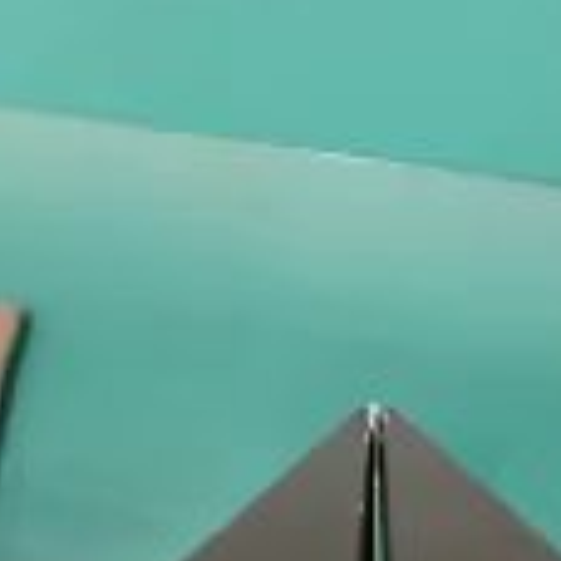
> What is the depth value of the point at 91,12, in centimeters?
84.9 cm.
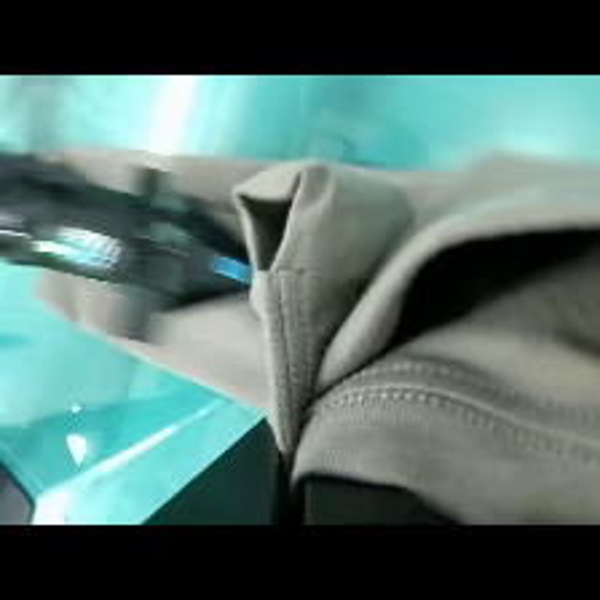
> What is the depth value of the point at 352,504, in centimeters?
10.9 cm.
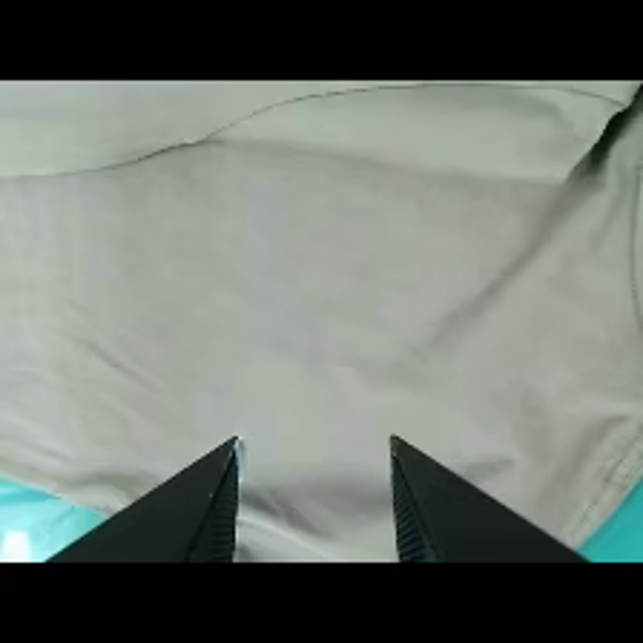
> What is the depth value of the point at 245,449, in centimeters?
38.2 cm.
